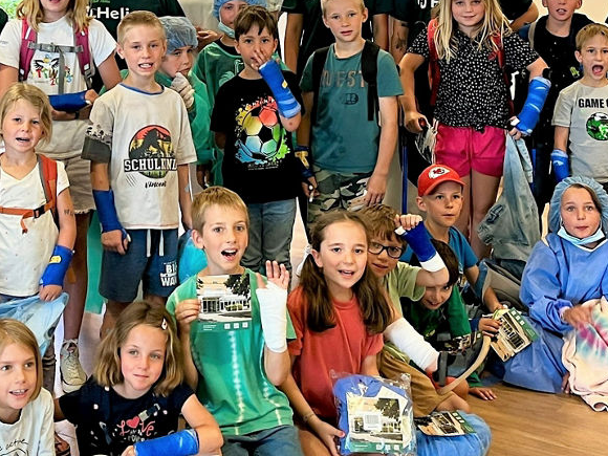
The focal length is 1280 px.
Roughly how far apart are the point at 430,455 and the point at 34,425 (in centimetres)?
114

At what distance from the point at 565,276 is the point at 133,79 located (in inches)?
62.5

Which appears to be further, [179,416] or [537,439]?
[537,439]

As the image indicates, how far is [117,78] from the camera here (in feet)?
13.1

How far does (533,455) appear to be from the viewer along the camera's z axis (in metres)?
3.69

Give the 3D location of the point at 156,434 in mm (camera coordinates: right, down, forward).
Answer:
(-356, 499, 3120)

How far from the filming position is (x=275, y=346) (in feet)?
10.6

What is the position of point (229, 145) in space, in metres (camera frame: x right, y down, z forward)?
(-0.24, -0.27, 4.11)

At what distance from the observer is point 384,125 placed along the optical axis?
4262 mm

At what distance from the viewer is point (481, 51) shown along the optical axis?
14.7ft

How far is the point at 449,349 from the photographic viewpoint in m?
4.02

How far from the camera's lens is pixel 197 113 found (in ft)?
13.4

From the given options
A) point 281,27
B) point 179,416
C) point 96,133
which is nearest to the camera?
point 179,416

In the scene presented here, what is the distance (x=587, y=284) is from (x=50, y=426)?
78.9 inches

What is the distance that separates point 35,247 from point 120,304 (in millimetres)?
553

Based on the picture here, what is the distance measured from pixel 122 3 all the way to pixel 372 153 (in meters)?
0.98

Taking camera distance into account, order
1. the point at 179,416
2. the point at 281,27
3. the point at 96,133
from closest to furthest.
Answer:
the point at 179,416 < the point at 96,133 < the point at 281,27

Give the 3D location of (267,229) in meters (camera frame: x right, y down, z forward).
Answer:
(-0.12, 0.00, 4.19)

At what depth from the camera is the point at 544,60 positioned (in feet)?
15.6

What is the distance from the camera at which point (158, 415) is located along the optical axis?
3.12 m

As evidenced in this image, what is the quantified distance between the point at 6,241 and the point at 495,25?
194 cm

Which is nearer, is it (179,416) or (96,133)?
(179,416)
